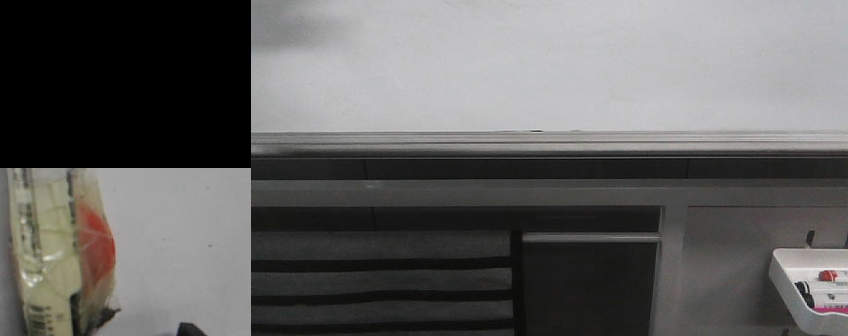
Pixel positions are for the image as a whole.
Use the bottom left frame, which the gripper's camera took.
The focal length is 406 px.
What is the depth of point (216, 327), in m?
0.132
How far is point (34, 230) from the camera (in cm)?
9.6
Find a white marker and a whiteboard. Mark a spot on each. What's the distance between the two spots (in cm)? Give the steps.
White marker: at (43, 243), depth ≈ 9.7 cm
Whiteboard: at (245, 217), depth ≈ 12.6 cm
Gap across the image ≈ 6.0 cm
Depth gap = 12.6 - 9.7 = 2.9 cm
Distance = √(gap across the image² + depth gap²) = √(6.0² + 2.9²) = 6.7 cm
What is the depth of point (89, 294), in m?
0.105
